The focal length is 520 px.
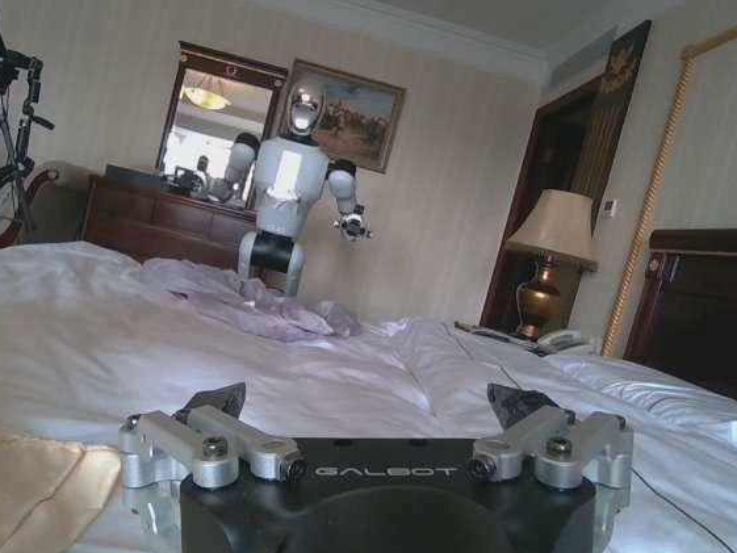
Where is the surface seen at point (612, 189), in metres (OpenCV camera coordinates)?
(1.180, -0.421, 2.537)

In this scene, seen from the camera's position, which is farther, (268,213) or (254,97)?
(254,97)

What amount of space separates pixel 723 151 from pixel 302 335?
1707mm

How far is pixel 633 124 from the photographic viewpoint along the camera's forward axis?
2500 millimetres

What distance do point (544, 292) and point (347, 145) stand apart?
1807 millimetres

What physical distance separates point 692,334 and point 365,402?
1.490 meters

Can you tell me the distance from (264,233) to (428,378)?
130.6 cm

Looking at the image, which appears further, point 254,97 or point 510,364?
point 254,97

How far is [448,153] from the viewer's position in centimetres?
370.0

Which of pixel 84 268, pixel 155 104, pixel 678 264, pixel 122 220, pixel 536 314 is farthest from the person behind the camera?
pixel 155 104

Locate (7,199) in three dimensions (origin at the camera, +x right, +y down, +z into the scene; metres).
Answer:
(-1.949, -0.419, 2.660)

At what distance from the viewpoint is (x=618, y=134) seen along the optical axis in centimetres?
259.8

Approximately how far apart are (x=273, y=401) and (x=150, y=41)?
349.7 cm

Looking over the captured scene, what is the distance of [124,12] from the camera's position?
11.024 feet

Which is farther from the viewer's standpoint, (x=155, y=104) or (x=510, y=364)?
(x=155, y=104)

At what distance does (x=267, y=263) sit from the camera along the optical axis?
84.29 inches

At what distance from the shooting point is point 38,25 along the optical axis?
3.306 m

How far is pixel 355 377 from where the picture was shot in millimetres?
910

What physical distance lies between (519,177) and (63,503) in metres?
3.726

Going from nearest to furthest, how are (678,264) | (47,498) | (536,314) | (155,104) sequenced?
1. (47,498)
2. (678,264)
3. (536,314)
4. (155,104)

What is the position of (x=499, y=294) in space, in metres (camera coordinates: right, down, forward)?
(0.928, 0.130, 3.703)

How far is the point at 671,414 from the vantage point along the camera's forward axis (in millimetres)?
1256

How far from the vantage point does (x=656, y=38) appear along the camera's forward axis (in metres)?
2.487
